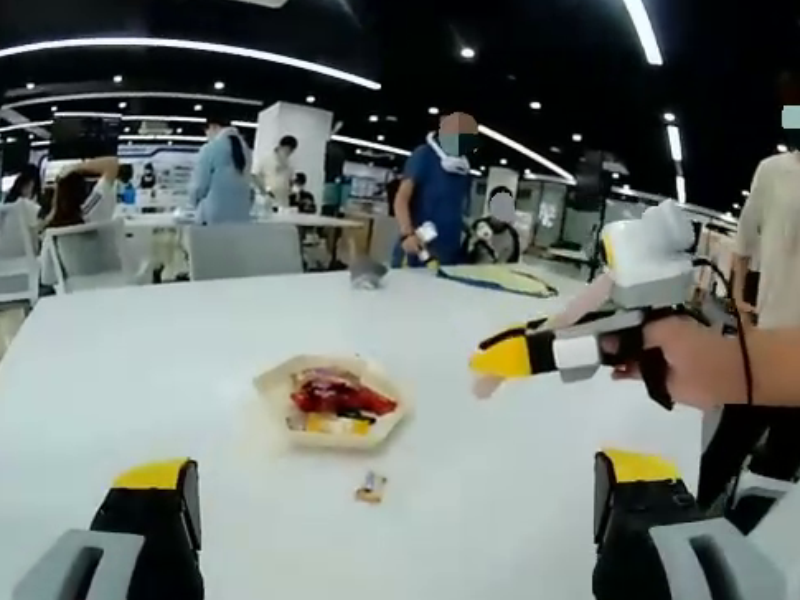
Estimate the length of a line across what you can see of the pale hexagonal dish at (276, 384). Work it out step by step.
Actual size ~ 19.7 cm
Edge pixels: (263, 398), (410, 407)
Apparent size = sqrt((410 - 263)**2 + (407 - 398)**2) = 147 px
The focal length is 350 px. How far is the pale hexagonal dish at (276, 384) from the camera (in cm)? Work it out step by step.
Distance from the camera = focal length * actual size / apparent size = 350 * 19.7 / 147 = 46.9 cm
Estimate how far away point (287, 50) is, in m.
3.368
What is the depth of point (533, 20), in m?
2.281
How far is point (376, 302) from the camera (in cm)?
95.5
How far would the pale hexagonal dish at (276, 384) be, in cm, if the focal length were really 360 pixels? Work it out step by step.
Distance from the camera = focal length * actual size / apparent size = 360 * 19.7 / 147 = 48.2 cm
